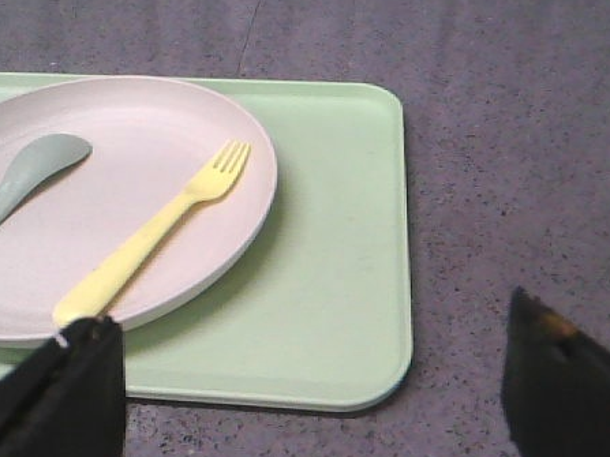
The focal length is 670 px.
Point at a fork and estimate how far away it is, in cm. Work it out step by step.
Pixel: (216, 178)
Opposite edges: (60, 326), (250, 145)
Apparent size = √((250 - 60)² + (326 - 145)²) = 262 px
Physical size ≈ 15.7 cm
Distance from the camera = focal length · physical size / apparent size = 670 · 15.7 / 262 = 40.1 cm
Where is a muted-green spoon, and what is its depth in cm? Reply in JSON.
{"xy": [49, 154], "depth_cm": 42.8}
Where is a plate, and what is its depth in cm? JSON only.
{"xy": [153, 130], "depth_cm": 47.0}
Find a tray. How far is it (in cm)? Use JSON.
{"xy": [305, 328], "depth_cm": 33.9}
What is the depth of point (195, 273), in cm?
36.8
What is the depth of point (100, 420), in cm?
10.5
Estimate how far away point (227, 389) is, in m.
0.311
